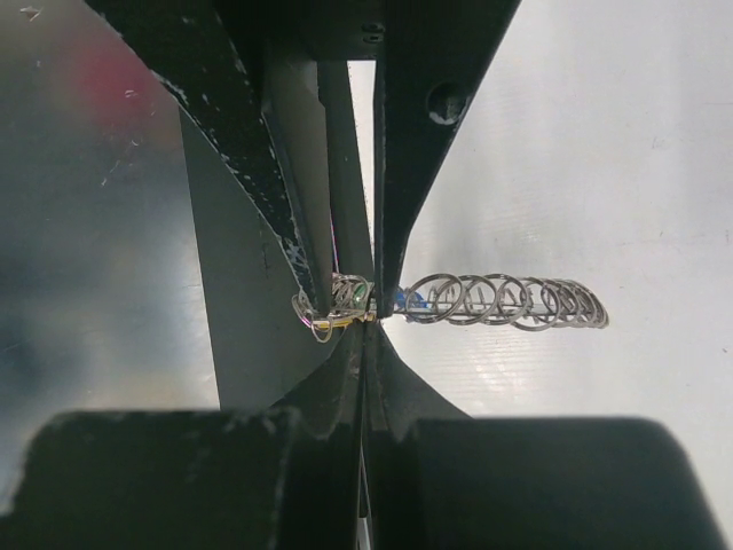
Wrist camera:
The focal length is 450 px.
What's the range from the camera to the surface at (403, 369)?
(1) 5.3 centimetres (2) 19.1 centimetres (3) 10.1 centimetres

3

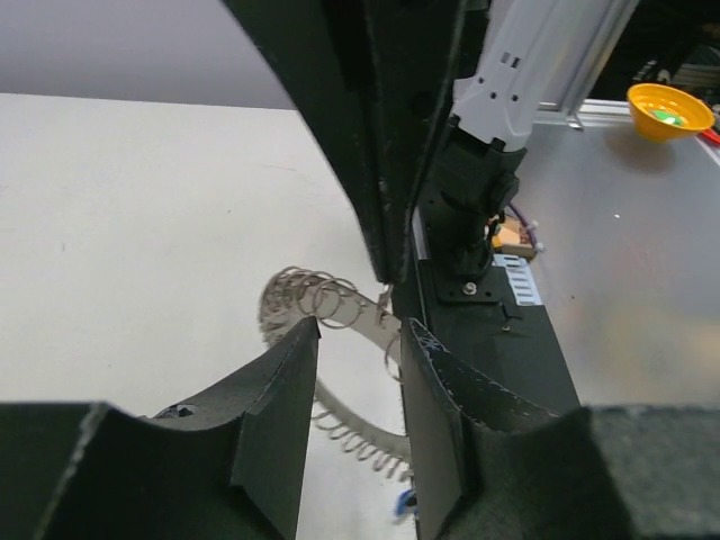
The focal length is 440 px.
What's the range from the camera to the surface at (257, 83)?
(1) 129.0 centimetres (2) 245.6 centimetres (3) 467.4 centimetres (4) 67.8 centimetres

4

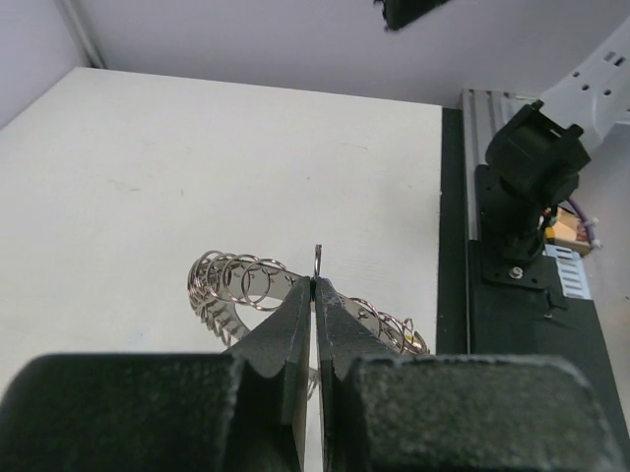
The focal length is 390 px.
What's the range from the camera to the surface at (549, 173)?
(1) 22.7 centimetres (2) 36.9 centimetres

2

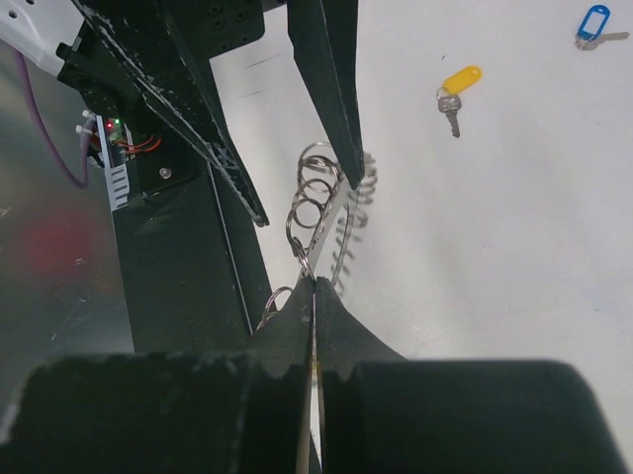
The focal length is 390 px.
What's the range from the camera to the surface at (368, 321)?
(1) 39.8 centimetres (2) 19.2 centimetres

1

